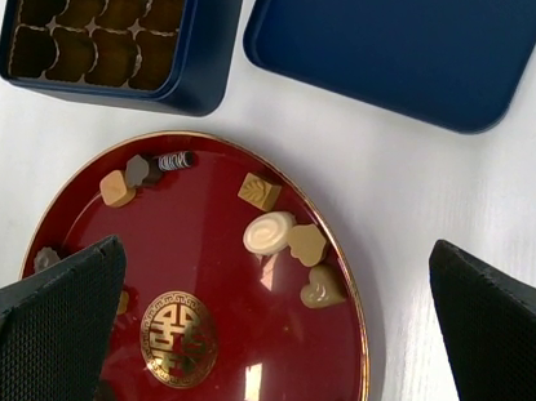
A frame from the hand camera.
Seen from the camera, to align the gripper with the blue lid, should I move the blue lid left or right?
=> Left.
Coming at the blue lid from the side opposite the gripper: is that from the left or right in the image?
=> Right.
